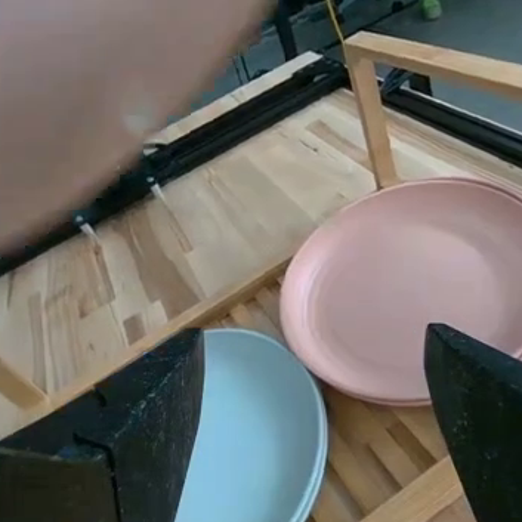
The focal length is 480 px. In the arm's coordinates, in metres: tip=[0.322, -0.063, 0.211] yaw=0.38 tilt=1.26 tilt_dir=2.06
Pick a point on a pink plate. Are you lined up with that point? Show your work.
Pink plate: pixel (436, 253)
Spot straight below the gripper: below the image
Offset right in the image ≈ 0.062 m
Offset up in the image ≈ 0.213 m
Image right, in the arm's axes = (cos(yaw), sin(yaw)) = (cos(0.38), sin(0.38)) = (0.929, 0.371)
Image up, in the arm's axes = (-sin(yaw), cos(yaw)) = (-0.371, 0.929)
Move = offset right × image right + offset up × image up = 0.062 × (0.929, 0.371) + 0.213 × (-0.371, 0.929) = (-0.021, 0.221) m
New position = tip + move = (0.322, -0.063) + (-0.021, 0.221) = (0.301, 0.158) m
Length of the move = √((-0.021)² + 0.221²) = 0.222 m
Lined up (within 0.02 m)? 0.222 ≥ 0.02, so no
